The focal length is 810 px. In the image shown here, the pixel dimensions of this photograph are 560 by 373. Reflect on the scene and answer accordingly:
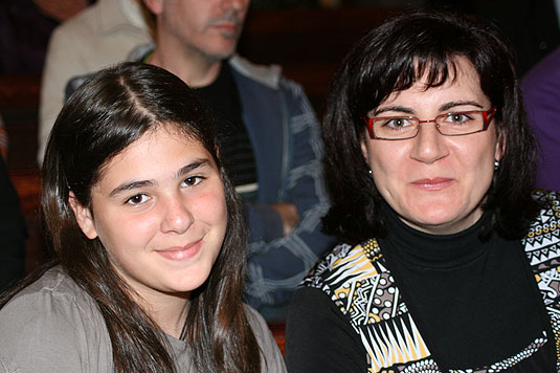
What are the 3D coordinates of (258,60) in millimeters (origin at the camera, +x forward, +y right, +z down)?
(4637, -126, -721)

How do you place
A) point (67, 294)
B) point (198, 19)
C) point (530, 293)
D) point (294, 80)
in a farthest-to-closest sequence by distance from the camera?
point (294, 80) > point (198, 19) > point (530, 293) > point (67, 294)

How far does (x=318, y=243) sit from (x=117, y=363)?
1.03 m

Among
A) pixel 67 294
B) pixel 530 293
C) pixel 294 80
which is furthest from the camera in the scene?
pixel 294 80

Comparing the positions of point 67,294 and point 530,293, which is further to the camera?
point 530,293

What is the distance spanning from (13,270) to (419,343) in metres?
1.21

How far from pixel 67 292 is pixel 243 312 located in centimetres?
39

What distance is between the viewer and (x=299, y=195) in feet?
8.46

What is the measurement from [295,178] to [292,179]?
1cm

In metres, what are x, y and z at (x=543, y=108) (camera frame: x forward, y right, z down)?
(2.54, 0.82, -0.24)

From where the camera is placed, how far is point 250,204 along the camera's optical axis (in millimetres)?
2372

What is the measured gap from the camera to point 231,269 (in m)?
1.77

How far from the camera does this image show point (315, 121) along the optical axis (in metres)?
2.72

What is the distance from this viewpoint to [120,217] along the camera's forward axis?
1.53m

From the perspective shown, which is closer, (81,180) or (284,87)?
(81,180)

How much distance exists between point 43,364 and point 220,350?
397mm

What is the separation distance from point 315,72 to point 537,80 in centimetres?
153

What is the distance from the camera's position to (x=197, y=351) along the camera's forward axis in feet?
5.46

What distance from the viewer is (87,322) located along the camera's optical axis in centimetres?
150

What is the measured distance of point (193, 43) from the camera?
8.72 feet

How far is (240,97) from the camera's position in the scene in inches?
106

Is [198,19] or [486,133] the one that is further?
[198,19]

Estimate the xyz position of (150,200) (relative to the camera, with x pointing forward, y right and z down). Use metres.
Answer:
(1.53, -0.25, 0.03)
